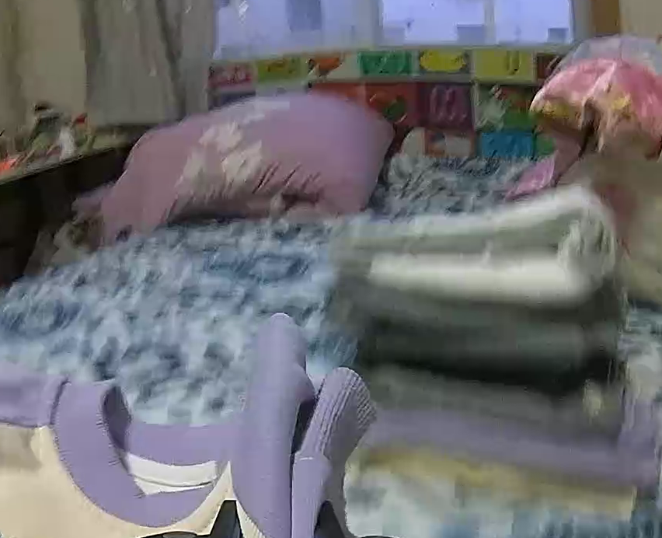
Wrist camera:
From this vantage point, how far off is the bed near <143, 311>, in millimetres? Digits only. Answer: 876
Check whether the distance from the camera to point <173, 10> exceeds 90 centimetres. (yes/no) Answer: yes
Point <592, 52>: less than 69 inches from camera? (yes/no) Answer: yes
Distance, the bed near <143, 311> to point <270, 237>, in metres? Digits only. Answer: 0.406
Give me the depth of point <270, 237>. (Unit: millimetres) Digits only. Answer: 1223
